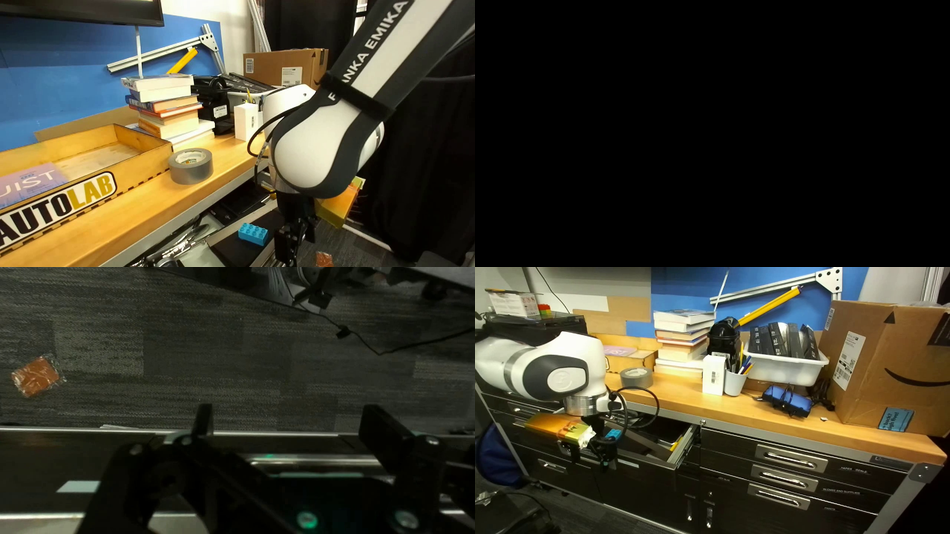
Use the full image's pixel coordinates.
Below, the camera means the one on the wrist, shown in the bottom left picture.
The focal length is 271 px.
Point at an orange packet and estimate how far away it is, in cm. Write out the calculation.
Location: (36, 376)
Opposite edges: (16, 387), (57, 366)
Size in pixels = √((57 - 16)² + (387 - 366)²) = 46 px
Real size ≈ 15.3 cm
Depth = focal length × real size / size in pixels = 271 × 15.3 / 46 = 90.1 cm
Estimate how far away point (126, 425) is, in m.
0.923
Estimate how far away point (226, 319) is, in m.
0.863
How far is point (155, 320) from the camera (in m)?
0.857
